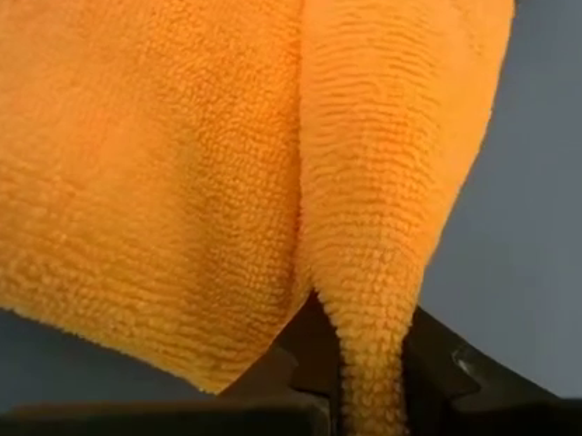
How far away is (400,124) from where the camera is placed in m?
0.095

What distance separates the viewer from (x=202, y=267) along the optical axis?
10.9cm

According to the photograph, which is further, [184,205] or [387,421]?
[184,205]

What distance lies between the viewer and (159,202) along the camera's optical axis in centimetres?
10.7

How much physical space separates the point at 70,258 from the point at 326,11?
0.080 metres

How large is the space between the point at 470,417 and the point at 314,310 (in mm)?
43

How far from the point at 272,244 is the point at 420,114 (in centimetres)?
4.6

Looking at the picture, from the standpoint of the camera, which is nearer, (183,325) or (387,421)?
(387,421)

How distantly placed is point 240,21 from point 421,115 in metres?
0.055

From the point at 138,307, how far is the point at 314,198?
4.6 cm

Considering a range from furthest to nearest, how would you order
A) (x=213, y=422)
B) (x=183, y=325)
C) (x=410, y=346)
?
(x=183, y=325), (x=410, y=346), (x=213, y=422)

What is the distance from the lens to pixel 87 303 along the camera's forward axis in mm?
97

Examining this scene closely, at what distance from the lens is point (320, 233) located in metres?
0.093

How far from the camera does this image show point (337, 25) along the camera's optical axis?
0.348ft

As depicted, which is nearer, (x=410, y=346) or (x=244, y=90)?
(x=410, y=346)

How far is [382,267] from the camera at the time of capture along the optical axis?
0.277 ft

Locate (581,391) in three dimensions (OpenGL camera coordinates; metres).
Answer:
(0.105, -0.063, -0.155)

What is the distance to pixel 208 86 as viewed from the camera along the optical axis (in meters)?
0.116

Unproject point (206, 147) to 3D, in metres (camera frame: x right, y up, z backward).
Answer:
(-0.021, 0.017, -0.114)

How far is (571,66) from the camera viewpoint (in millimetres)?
166

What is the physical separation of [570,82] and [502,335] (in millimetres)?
99

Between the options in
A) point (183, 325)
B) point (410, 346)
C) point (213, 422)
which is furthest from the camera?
point (183, 325)

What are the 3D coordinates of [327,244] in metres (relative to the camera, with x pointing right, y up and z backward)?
(0.007, -0.005, -0.091)
